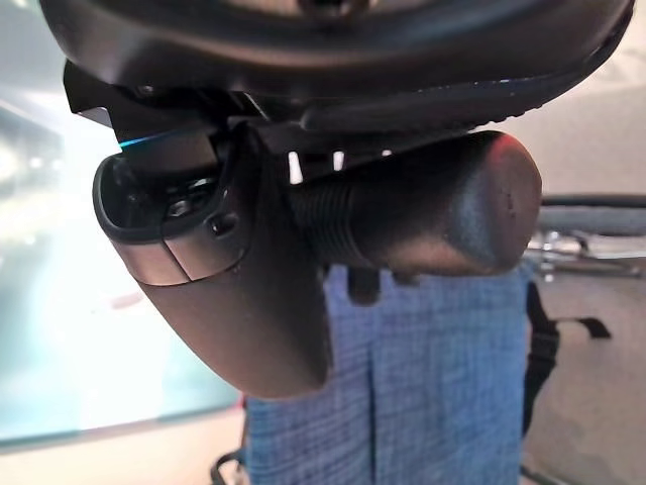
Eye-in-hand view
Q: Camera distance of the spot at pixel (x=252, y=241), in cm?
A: Roughly 6 centimetres
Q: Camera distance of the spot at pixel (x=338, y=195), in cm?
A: Roughly 9 centimetres
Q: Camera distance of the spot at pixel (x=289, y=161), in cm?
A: Roughly 10 centimetres
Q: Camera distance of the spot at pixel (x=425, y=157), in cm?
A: Roughly 7 centimetres
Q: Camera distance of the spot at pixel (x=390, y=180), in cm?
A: Roughly 8 centimetres
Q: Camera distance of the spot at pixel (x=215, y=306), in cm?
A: Roughly 7 centimetres
